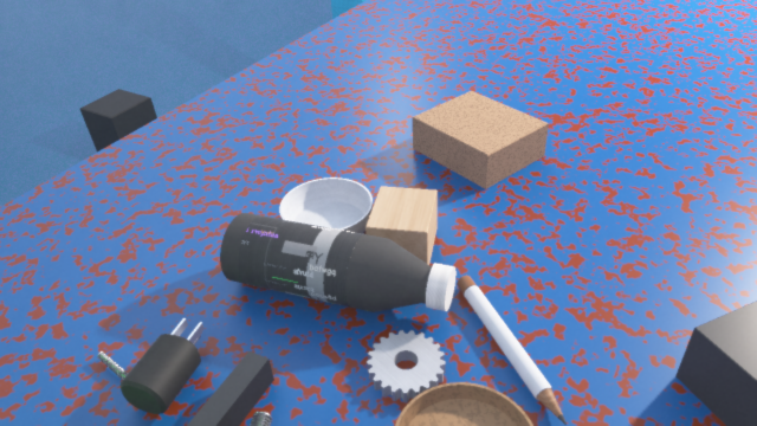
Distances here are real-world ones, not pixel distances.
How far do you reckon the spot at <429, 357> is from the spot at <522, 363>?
56 millimeters
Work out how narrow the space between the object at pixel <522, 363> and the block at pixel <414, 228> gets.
27 millimeters
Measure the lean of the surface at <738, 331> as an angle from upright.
90 degrees
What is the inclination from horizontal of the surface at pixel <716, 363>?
90 degrees
